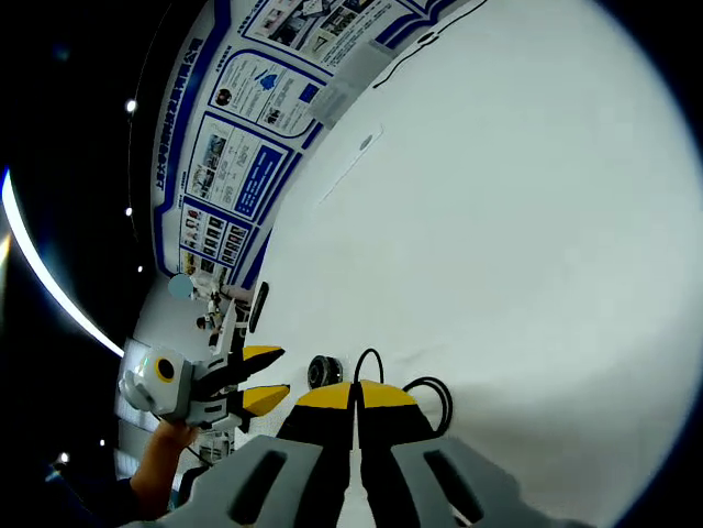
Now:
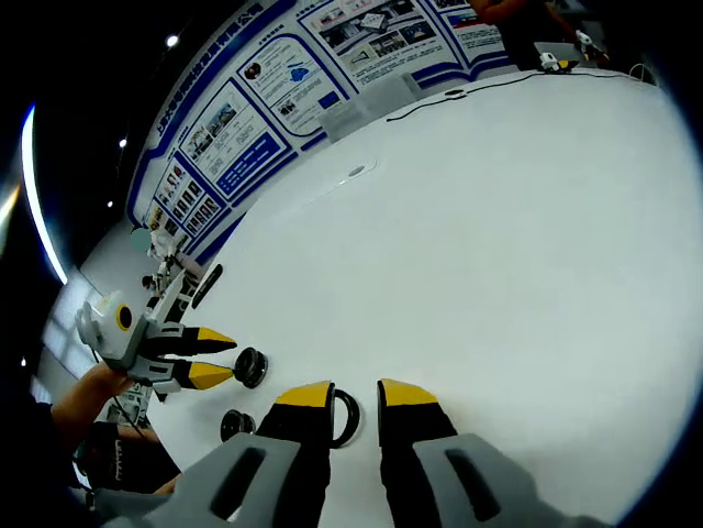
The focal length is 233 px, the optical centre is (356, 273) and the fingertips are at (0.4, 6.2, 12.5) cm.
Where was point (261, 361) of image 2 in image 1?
[333, 366]
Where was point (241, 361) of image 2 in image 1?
[313, 372]
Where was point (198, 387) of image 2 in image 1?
[258, 414]
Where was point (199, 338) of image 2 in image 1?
[244, 358]
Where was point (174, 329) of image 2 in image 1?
[219, 361]
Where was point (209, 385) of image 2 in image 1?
[269, 408]
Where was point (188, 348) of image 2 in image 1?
[238, 375]
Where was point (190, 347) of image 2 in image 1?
[240, 373]
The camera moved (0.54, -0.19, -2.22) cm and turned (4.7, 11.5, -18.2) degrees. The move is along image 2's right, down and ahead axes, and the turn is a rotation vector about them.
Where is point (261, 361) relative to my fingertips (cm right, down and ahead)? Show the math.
Match in image 1: (333, 366)
Lens distortion: too large to triangulate
Depth by eye ≈ 21.9 cm
Right of the camera ≈ -10.0 cm
Down from the camera ≈ 9.3 cm
Offset = (right, down, depth) - fingertips = (-10.0, 9.3, 21.9) - (0.4, 6.2, 12.5) = (-10.4, 3.1, 9.4) cm
Between the fingers? no
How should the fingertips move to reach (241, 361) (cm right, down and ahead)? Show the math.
Match in image 1: (313, 372)
Lens distortion: too large to triangulate
Depth by eye ≈ 22.3 cm
Right of the camera ≈ -12.8 cm
Down from the camera ≈ 9.8 cm
Offset = (right, down, depth) - fingertips = (-12.8, 9.8, 22.3) - (0.4, 6.2, 12.5) = (-13.2, 3.6, 9.8) cm
Between the fingers? no
